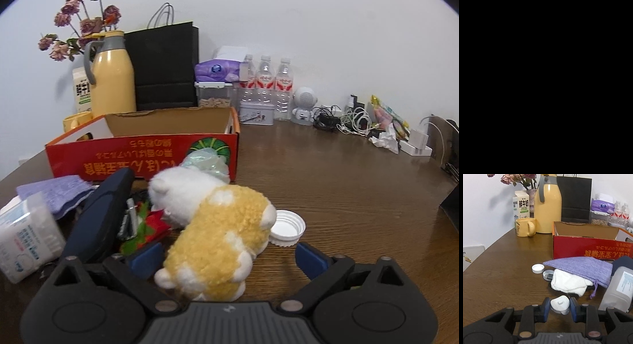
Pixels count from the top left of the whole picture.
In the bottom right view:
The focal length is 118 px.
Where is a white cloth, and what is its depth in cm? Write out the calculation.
Position in the image: (569, 282)
Endpoints: (552, 278), (586, 289)
Span in the image = sqrt((586 - 552)**2 + (289 - 278)**2) = 36 px
Real span ~ 6.1 cm
Depth = focal length * real span / span in the image = 118 * 6.1 / 36 = 20.0 cm
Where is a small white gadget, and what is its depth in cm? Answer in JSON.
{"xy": [560, 304], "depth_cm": 13.3}
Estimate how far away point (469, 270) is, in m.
0.271
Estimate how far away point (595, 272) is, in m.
0.229
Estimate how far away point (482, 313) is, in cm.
16.7
